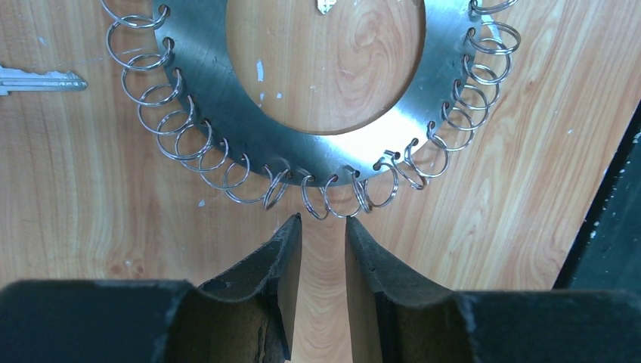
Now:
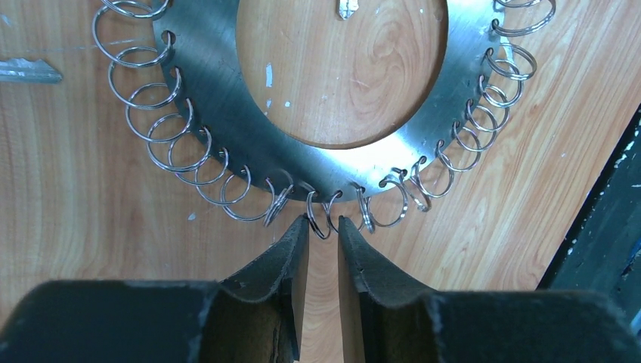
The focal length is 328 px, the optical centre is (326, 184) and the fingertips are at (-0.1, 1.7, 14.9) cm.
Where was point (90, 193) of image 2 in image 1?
[114, 184]
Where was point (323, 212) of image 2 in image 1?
[321, 197]
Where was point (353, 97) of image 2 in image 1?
[340, 86]
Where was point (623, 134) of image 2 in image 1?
[638, 105]
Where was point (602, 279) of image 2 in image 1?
[636, 265]
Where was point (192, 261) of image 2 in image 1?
[205, 244]
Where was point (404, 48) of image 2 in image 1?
[385, 36]
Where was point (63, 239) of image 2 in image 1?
[95, 225]
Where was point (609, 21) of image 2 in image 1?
out of view
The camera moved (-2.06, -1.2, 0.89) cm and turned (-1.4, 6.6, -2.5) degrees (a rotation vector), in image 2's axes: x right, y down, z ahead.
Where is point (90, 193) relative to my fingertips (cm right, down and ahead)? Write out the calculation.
In image 1: (114, 184)
Lens distortion: small
With the camera's turn undone = (114, 184) rotated by (1.4, -6.6, 2.5) degrees = (56, 165)
Shift in x = 56 - 90 = -34 px
Pixels from centre = 56 - 326 = -270 px
Depth = (focal length * move right - pixels from centre * move ahead) / shift = (328 * (-2.06) - (-270) * 0.89) / (-34) = (-675.68 - (-240.3)) / (-34) = -435.38 / (-34) = 12.8 cm
Right of the camera = (x - centre x) * depth / focal length = (90 - 326) * 12.8 / 328 = -9.2 cm
Down from the camera = (y - centre y) * depth / focal length = (193 - 184) * 12.8 / 328 = 0.4 cm
Offset = (right, down, depth) - fingertips = (-9.2, 0.4, 12.8) - (-0.1, 1.7, 14.9) = (-9.1, -1.3, -2.1) cm
Between the fingers? no
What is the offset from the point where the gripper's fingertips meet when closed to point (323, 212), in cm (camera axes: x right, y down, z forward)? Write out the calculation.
In image 1: (321, 197)
Lens distortion: small
With the camera's turn undone = (321, 197) rotated by (1.4, -6.6, 2.5) degrees = (283, 188)
Shift in x = 283 - 323 = -40 px
Pixels from centre = 283 - 326 = -43 px
Depth = (focal length * move right - pixels from centre * move ahead) / shift = (328 * (-2.06) - (-43) * 0.89) / (-40) = (-675.68 - (-38.27)) / (-40) = -637.41 / (-40) = 15.9 cm
Right of the camera = (x - centre x) * depth / focal length = (323 - 326) * 15.9 / 328 = -0.1 cm
Down from the camera = (y - centre y) * depth / focal length = (212 - 184) * 15.9 / 328 = 1.4 cm
Offset = (right, down, depth) - fingertips = (-0.1, 1.4, 15.9) - (-0.1, 1.7, 14.9) = (0.0, -0.3, 1.0) cm
Between the fingers? maybe
